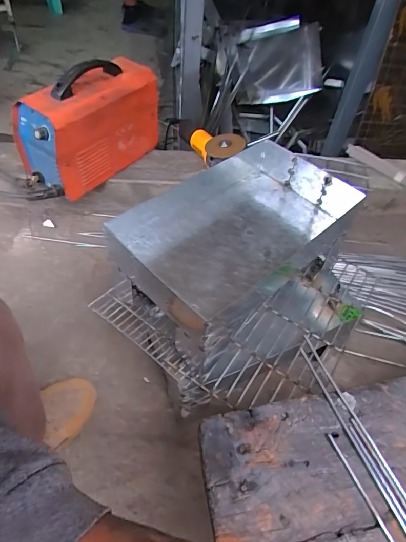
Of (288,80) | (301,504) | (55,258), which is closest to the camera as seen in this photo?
(301,504)

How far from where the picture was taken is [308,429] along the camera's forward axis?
318 millimetres

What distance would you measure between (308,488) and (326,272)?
47.3 cm

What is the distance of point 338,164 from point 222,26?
2.798 feet

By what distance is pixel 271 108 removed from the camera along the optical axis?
5.166 ft

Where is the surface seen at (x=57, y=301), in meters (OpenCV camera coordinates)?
(-0.324, 0.067, 0.839)

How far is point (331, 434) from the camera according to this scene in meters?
0.32

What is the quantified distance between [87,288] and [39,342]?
155 mm

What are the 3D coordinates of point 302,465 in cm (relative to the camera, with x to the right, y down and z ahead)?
(7.9, 15.5, 29.9)

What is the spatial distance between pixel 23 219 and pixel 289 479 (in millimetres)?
923

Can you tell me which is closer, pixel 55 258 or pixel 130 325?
pixel 130 325

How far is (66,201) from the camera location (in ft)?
3.29

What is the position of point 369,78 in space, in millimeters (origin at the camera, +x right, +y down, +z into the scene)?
(534, -616, 1204)

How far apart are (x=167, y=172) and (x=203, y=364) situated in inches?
23.18

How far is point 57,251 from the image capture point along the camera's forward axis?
0.92m

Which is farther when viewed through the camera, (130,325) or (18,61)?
(18,61)

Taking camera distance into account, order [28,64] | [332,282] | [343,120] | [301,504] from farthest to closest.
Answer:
[28,64], [343,120], [332,282], [301,504]

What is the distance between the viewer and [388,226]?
1073mm

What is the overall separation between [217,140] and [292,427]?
76.9 cm

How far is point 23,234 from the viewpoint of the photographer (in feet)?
3.13

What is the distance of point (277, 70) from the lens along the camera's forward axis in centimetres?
177.3

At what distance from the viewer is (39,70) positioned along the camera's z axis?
2100 mm

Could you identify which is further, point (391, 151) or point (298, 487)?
point (391, 151)
